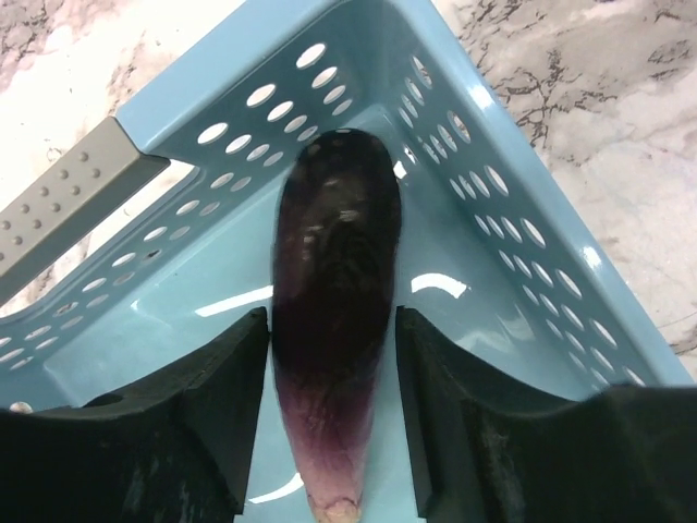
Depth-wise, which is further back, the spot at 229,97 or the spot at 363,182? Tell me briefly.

Looks like the spot at 363,182.

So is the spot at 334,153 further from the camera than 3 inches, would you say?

Yep

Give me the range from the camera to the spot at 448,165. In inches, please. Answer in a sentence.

It's 5.2 inches away.

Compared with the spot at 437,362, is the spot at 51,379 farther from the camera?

Yep

